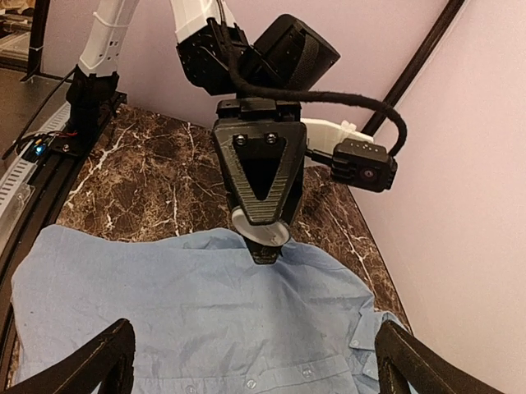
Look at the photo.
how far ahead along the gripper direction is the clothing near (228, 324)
I'd say 18.7cm.
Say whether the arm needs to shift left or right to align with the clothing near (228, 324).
It's left for the clothing near (228, 324).
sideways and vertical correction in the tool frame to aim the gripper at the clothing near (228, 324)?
Go 3.7cm left and 22.5cm down.
